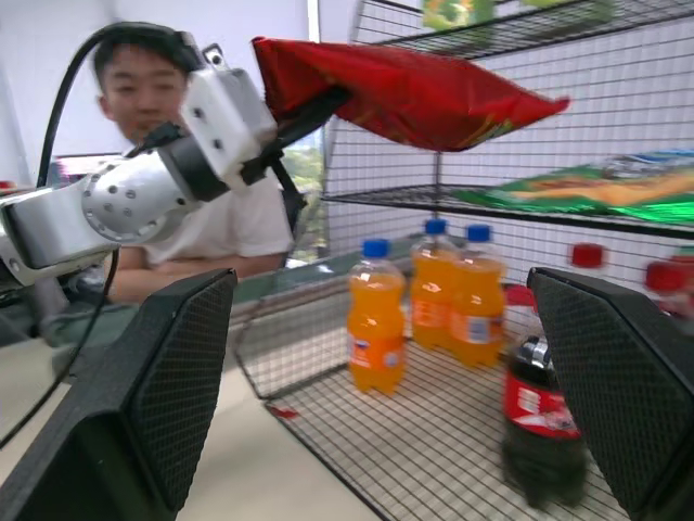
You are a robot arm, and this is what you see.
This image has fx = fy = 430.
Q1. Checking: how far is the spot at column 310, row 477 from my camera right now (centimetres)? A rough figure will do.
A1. 36 cm

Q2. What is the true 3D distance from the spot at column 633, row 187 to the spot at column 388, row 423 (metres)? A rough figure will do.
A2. 0.29 m

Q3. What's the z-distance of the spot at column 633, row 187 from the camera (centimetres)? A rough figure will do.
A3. 29 cm

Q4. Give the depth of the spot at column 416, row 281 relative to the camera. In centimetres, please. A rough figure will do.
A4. 54 cm

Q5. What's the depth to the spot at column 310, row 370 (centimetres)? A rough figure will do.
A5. 52 cm

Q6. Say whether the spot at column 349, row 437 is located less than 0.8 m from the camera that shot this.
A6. yes

